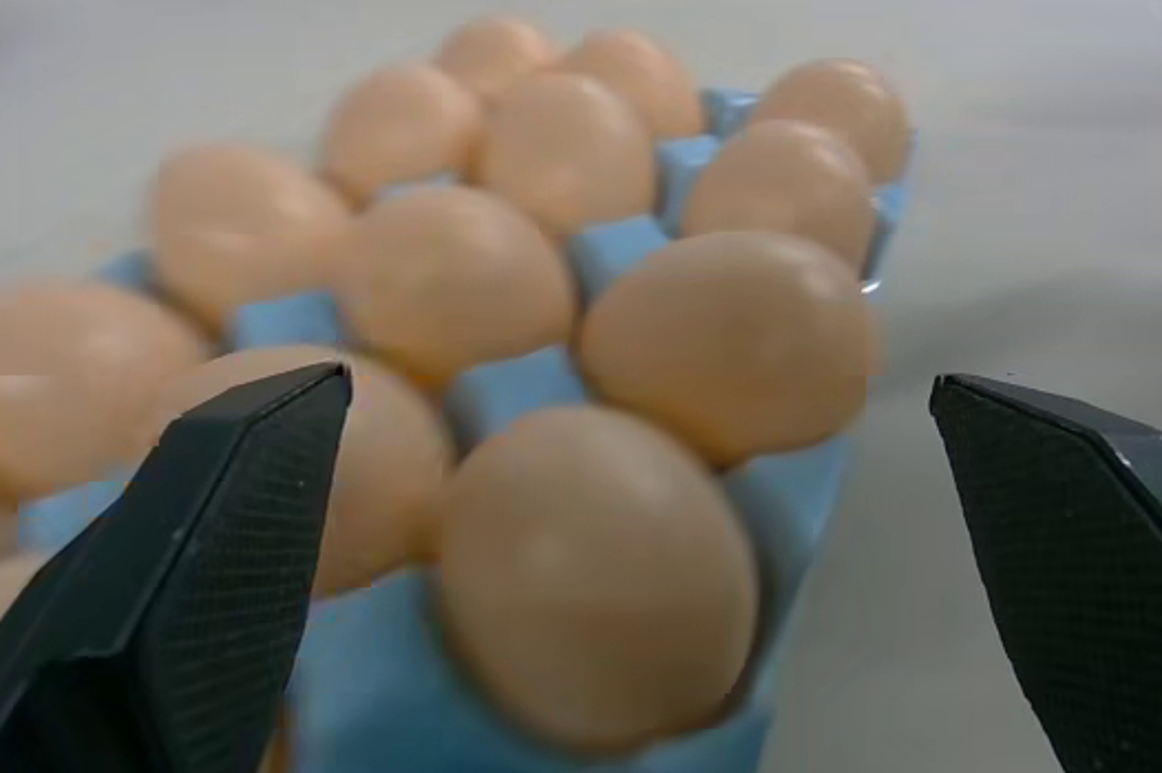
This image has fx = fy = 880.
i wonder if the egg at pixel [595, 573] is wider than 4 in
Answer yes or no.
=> no
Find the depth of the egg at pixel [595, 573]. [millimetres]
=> 108 mm
